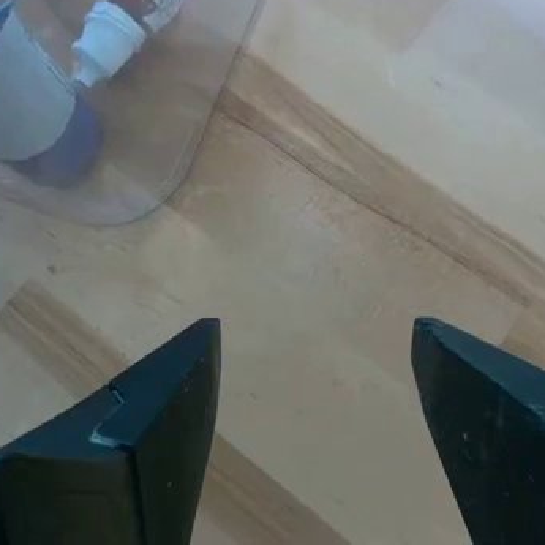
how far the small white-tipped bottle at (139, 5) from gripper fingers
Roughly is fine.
roughly 14 cm

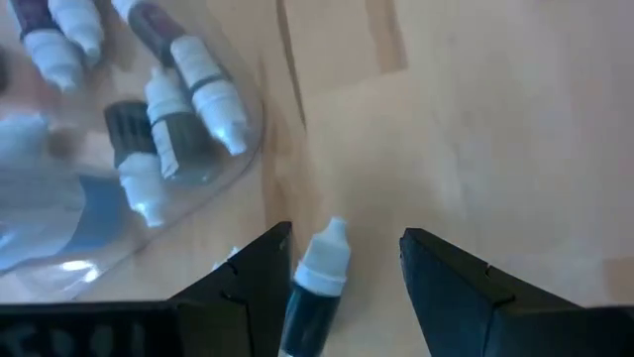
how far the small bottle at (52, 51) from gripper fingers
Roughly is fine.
roughly 16 cm

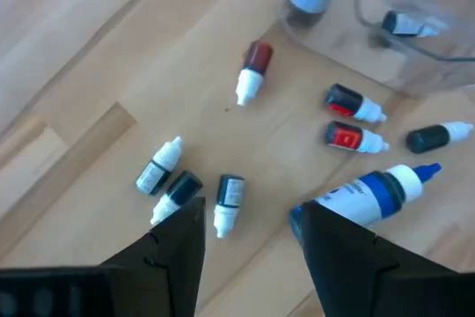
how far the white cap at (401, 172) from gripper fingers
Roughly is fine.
roughly 16 cm

